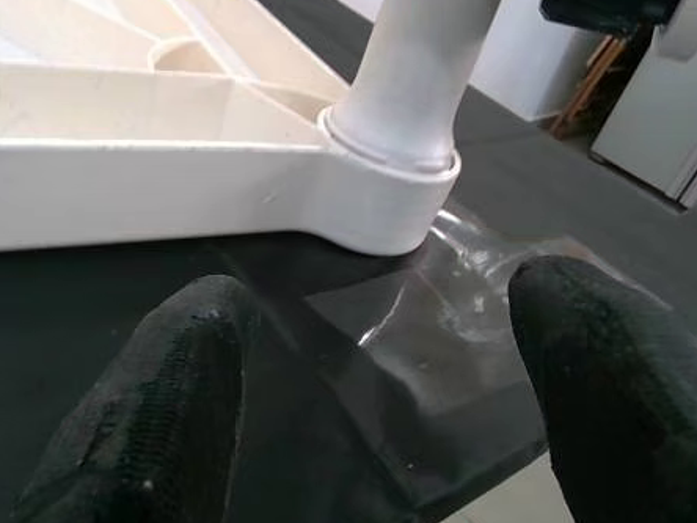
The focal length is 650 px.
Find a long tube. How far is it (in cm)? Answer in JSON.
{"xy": [393, 118], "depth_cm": 22.9}
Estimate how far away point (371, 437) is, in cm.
17.7
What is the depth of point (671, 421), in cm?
6.2
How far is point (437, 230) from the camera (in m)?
0.287
